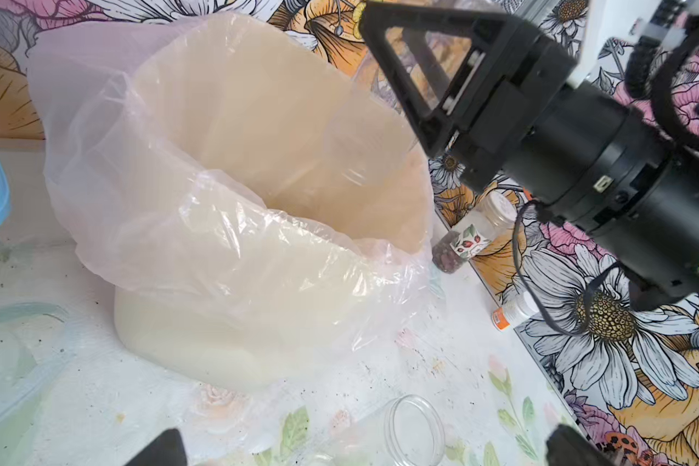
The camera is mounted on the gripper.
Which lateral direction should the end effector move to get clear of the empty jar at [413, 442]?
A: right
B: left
B
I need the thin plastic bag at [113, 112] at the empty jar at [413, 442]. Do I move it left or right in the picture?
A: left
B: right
B
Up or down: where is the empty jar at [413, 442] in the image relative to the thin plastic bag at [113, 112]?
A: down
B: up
A
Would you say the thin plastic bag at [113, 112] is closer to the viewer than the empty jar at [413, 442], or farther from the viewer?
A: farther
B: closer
B
